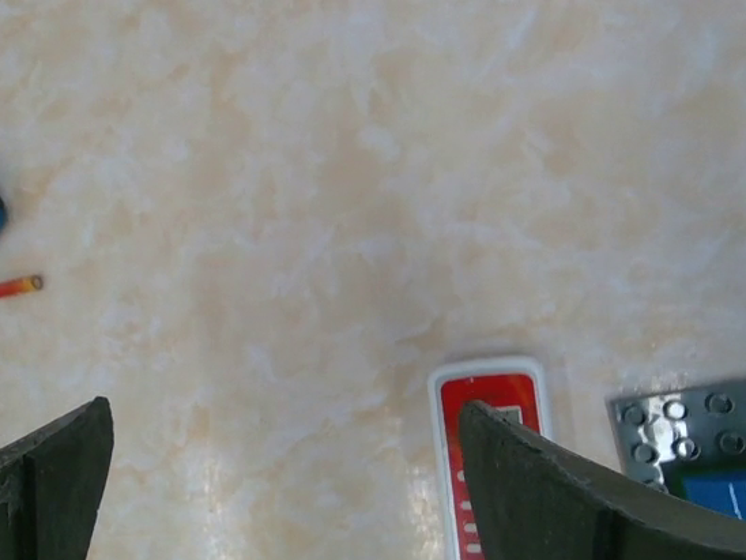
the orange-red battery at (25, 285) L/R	left
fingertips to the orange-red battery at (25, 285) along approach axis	20 centimetres
